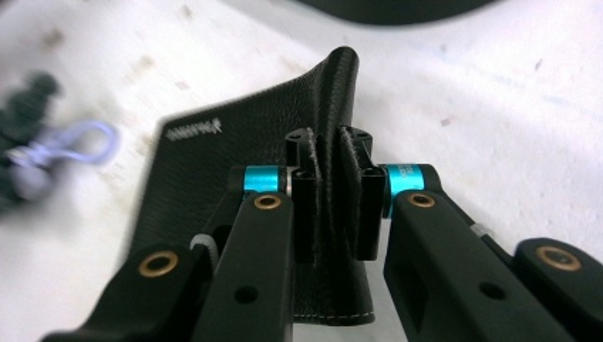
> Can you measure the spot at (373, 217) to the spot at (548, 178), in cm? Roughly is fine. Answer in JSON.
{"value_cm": 7}
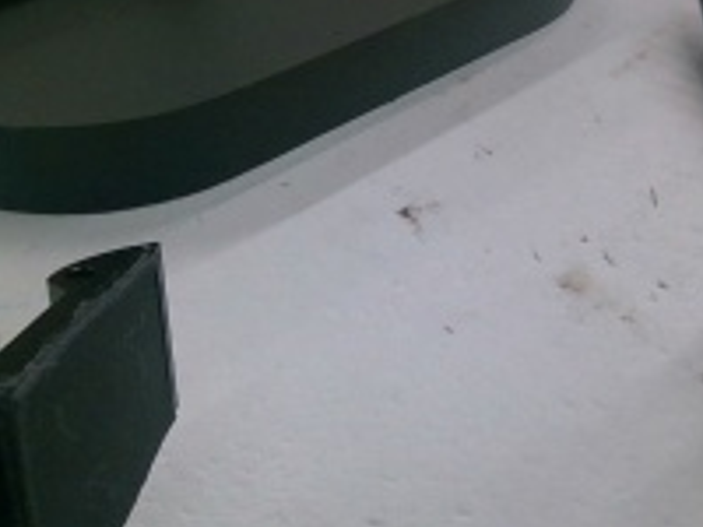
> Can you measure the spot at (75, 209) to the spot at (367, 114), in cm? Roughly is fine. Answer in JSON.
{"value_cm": 10}
